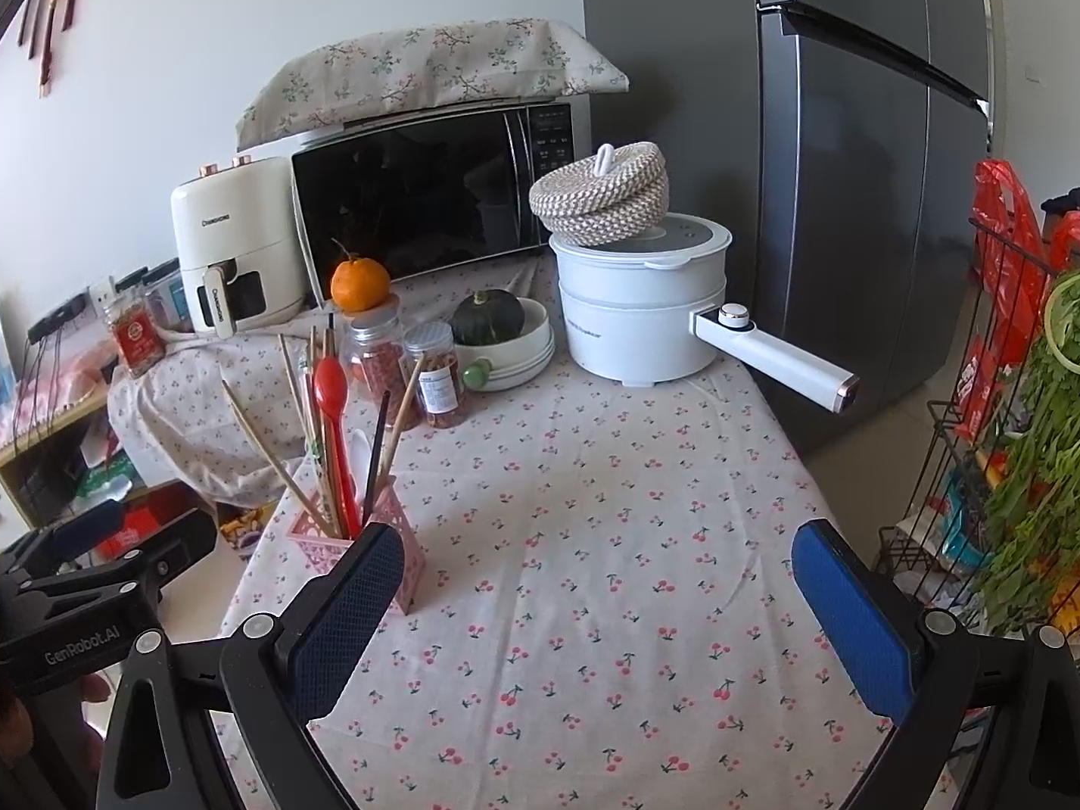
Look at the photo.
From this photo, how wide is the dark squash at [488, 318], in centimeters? 10.8 cm.
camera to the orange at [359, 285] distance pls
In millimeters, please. 565 mm.
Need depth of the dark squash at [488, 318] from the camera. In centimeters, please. 63.1 cm.
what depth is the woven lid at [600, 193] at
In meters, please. 0.502 m.
